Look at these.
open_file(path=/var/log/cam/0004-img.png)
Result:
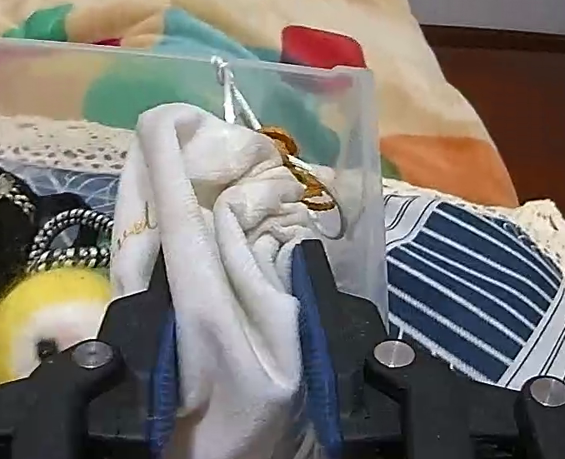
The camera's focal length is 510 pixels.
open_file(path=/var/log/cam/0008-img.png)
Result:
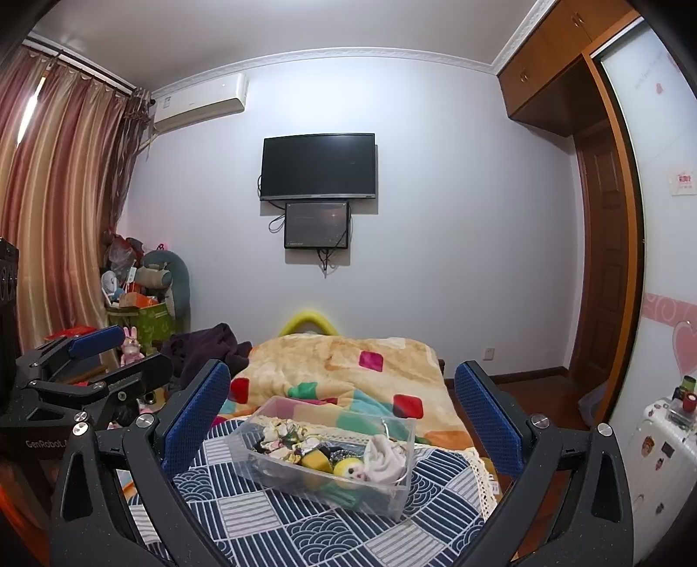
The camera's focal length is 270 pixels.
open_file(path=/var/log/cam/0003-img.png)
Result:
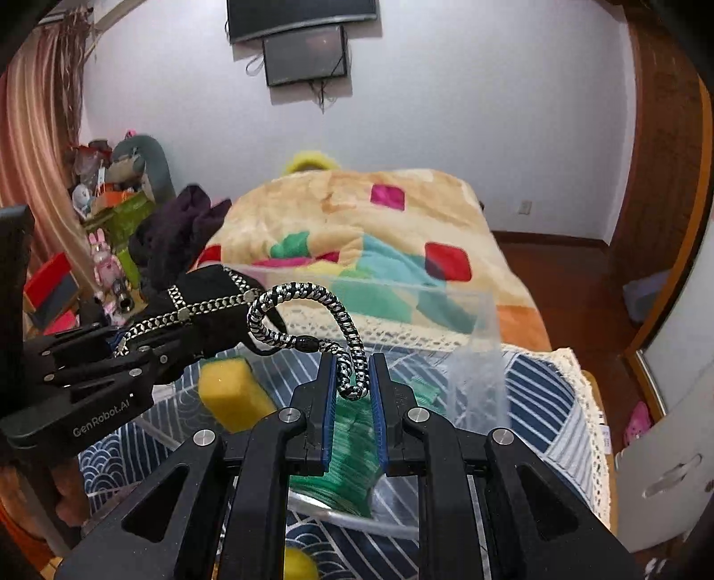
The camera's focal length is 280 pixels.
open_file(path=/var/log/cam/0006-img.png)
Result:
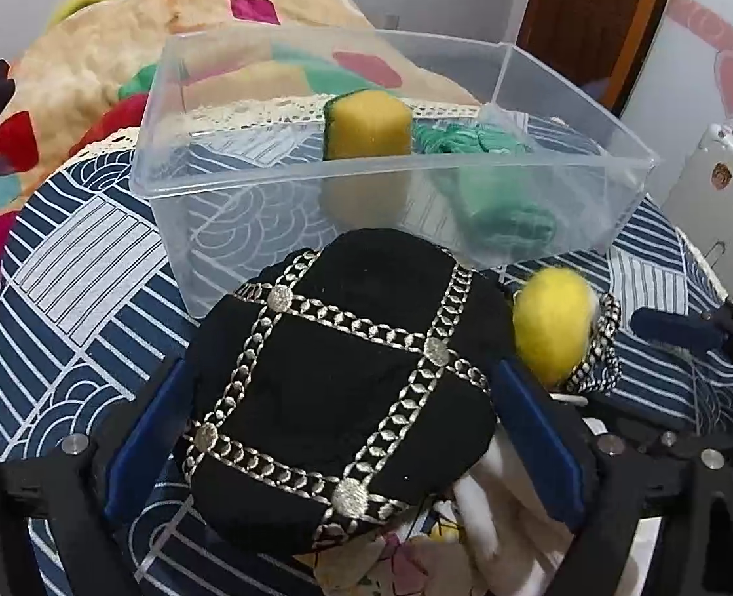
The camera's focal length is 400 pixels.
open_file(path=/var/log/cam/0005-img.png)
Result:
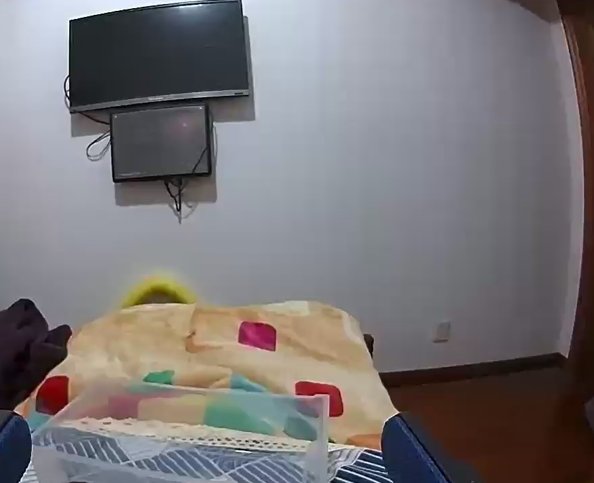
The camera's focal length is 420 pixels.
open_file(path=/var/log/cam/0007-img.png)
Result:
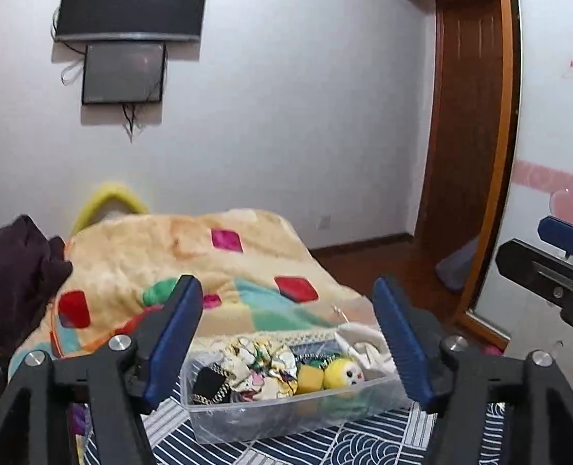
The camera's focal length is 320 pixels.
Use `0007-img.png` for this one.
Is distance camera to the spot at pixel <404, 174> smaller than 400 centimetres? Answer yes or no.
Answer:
Yes.
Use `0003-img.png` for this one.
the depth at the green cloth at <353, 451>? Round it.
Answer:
15 centimetres.
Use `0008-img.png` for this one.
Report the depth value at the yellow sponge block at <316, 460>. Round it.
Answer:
30 centimetres.
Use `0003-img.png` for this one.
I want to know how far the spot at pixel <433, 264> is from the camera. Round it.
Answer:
46 centimetres.
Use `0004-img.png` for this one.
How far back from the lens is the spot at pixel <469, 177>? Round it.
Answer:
39 centimetres.
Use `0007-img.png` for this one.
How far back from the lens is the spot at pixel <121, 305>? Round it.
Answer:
61 centimetres.
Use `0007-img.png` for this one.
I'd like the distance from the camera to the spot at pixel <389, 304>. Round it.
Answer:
11 centimetres.
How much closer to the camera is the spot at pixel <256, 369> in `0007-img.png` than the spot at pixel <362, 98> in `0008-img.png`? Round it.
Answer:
122 centimetres.
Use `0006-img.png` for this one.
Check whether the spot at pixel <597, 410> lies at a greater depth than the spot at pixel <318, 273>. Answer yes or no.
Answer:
Yes.
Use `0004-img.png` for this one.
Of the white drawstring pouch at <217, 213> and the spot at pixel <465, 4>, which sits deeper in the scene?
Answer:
The spot at pixel <465, 4>.
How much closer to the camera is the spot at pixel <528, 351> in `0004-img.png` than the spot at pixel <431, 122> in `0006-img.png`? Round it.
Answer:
12 centimetres.
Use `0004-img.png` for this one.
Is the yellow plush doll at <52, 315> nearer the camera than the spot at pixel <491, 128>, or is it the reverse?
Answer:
The yellow plush doll at <52, 315>.
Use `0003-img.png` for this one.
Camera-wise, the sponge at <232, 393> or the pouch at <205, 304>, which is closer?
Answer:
The sponge.
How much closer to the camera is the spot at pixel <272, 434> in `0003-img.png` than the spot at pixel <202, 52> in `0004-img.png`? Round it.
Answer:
33 centimetres.
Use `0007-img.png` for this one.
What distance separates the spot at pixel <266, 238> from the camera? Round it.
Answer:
94 centimetres.
